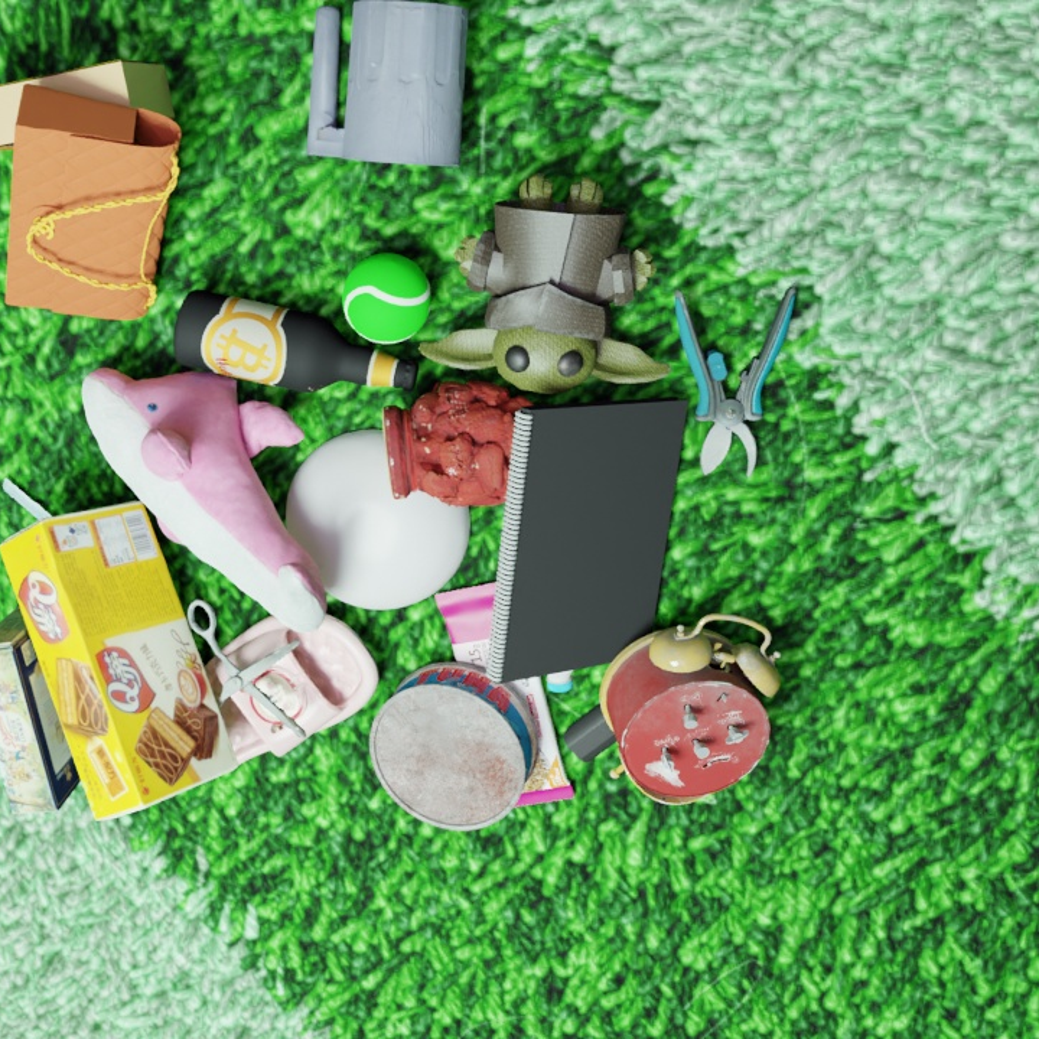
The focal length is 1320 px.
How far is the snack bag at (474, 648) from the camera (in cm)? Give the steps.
Edge pixels: (462, 588), (556, 802)
Physical size ≈ 18.9 cm
Size in pixels = √((556 − 462)² + (802 − 588)²) = 234 px
Depth = focal length × physical size ÷ size in pixels = 1320 × 18.9 ÷ 234 = 106.6 cm
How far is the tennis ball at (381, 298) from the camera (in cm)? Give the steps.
Edge pixels: (386, 252), (386, 344)
Physical size ≈ 6.7 cm
Size in pixels = 344 − 252 = 92 px
Depth = focal length × physical size ÷ size in pixels = 1320 × 6.7 ÷ 92 = 96.1 cm
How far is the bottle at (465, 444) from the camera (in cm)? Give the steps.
Edge pixels: (385, 408), (522, 408)
Physical size ≈ 10.1 cm
Size in pixels = 522 − 385 = 137 px
Depth = focal length × physical size ÷ size in pixels = 1320 × 10.1 ÷ 137 = 97.3 cm
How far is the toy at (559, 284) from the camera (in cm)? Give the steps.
Edge pixels: (422, 355), (648, 355)
Physical size ≈ 16.0 cm
Size in pixels = 648 − 422 = 226 px
Depth = focal length × physical size ÷ size in pixels = 1320 × 16.0 ÷ 226 = 93.5 cm
